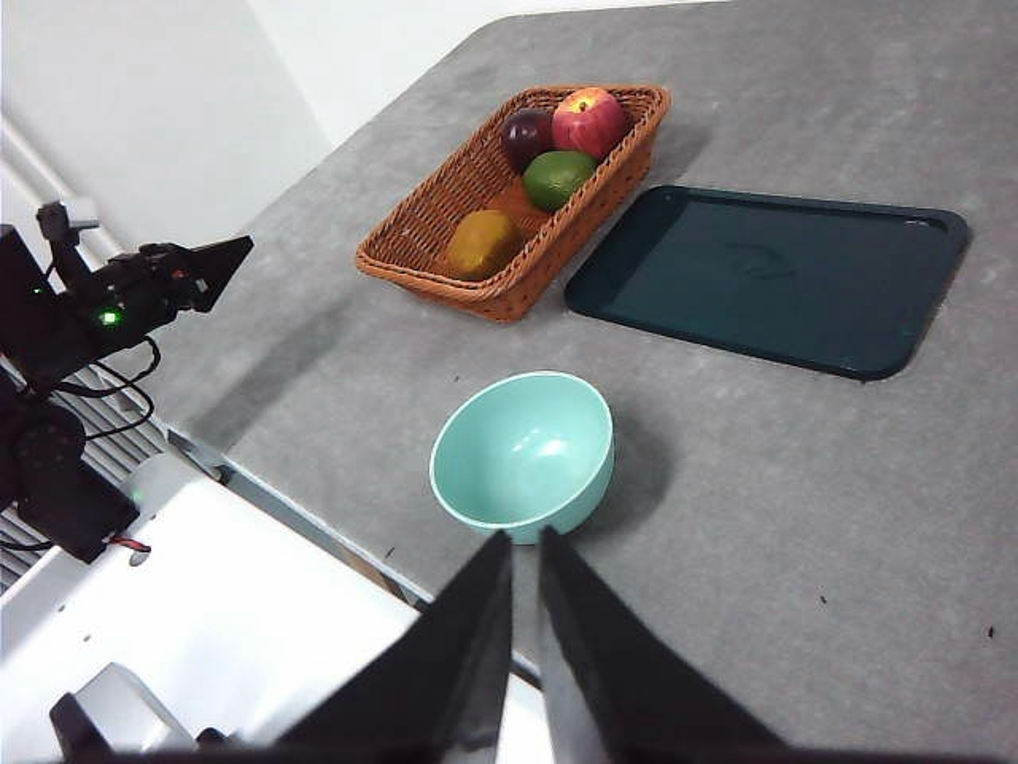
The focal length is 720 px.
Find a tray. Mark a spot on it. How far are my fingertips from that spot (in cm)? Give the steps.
Where the fingertips would meet: pixel (527, 552), depth ~ 12.3 cm
Tray: pixel (767, 276), depth ~ 54.0 cm
Forward = object depth - fingertip depth = 54.0 - 12.3 = 41.7 cm
Right of the fingertips ~ 18.3 cm
Down from the fingertips ~ -10.8 cm
Distance = sqrt(forward**2 + right**2 + down**2) = sqrt(41.7**2 + 18.3**2 + (-10.8)**2) = 46.8 cm
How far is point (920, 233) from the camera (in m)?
0.515
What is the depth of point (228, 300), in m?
0.809
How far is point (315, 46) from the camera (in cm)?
146.4
